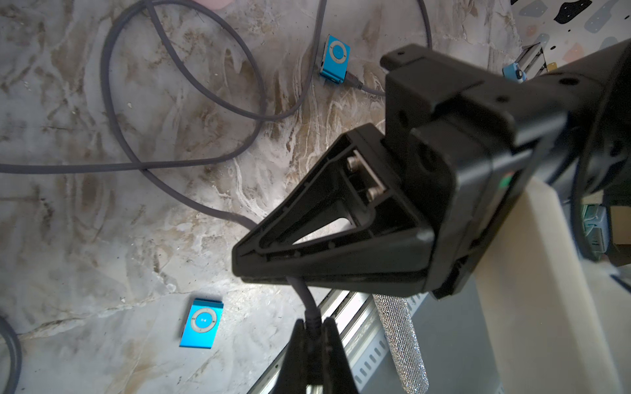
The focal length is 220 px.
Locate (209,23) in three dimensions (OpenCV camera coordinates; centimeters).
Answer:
(-9.3, -15.5, 20.3)

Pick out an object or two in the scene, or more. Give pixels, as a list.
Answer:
- grey cable [304, 293]

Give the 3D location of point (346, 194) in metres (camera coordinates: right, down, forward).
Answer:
(0.017, -0.004, 0.104)

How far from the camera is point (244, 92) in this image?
219mm

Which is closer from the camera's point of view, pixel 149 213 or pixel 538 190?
pixel 538 190

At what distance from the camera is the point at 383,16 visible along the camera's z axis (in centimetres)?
28.7

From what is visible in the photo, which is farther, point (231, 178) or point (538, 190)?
point (231, 178)

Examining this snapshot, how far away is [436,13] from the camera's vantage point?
0.328m

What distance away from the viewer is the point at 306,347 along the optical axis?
0.261 feet

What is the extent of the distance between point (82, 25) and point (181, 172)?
11.8 cm

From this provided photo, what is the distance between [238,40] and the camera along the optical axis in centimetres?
21.2

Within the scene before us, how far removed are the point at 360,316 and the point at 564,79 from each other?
11.18 inches

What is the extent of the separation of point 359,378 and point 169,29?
42.5 centimetres

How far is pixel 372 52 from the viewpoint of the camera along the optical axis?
0.928ft

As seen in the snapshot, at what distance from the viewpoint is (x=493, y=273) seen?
0.256 ft

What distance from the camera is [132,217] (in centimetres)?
18.7

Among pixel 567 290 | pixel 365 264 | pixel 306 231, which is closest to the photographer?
pixel 567 290

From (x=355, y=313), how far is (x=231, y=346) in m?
0.155
